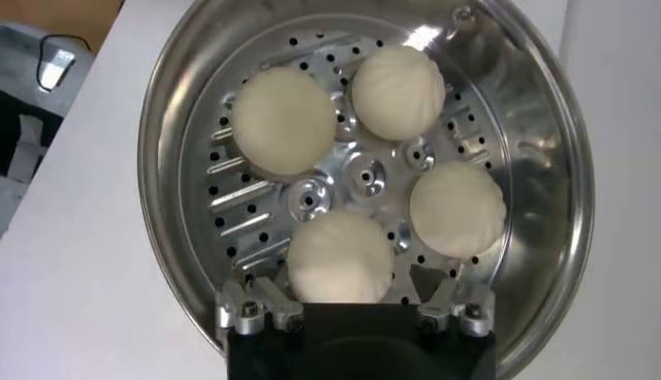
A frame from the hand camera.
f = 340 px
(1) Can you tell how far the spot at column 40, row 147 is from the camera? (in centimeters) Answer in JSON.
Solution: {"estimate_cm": 79}
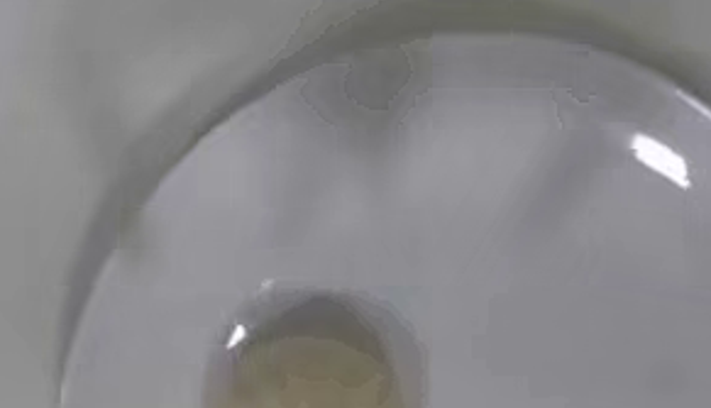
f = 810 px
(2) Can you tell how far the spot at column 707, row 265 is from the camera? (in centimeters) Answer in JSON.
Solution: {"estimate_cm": 33}
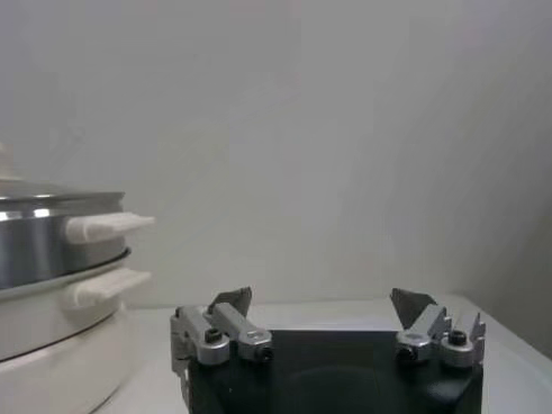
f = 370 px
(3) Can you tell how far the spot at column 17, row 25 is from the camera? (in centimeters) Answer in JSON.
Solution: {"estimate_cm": 71}
